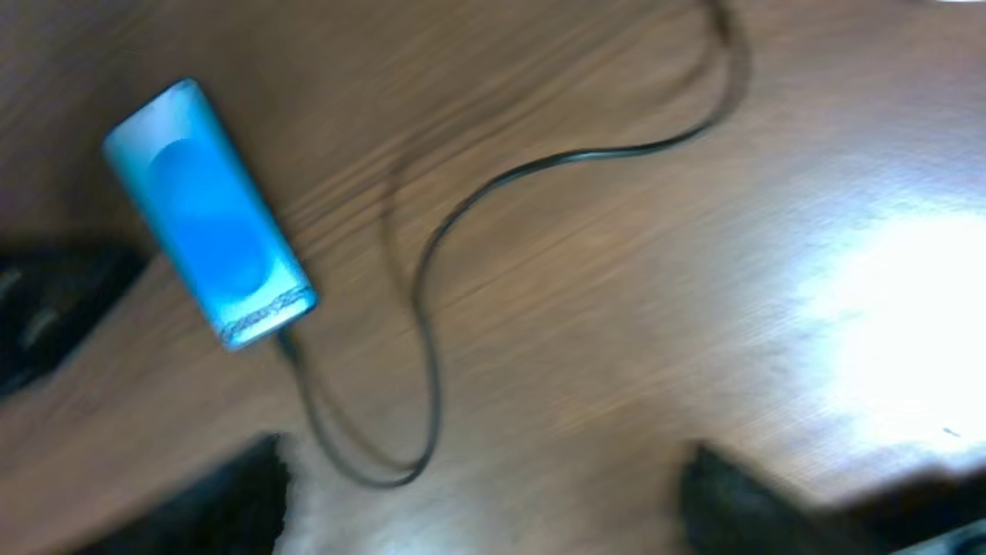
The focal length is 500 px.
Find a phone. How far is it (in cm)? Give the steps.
Location: (170, 153)
Opposite edges: (144, 106), (271, 331)
Apparent span = sqrt((271 - 144)^2 + (331 - 106)^2) = 258 px
Real span ≈ 15.6 cm
Distance from the camera = focal length * real span / apparent span = 500 * 15.6 / 258 = 30.2 cm
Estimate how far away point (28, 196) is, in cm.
33.8
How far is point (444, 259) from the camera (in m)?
0.307
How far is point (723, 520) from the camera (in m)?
0.076
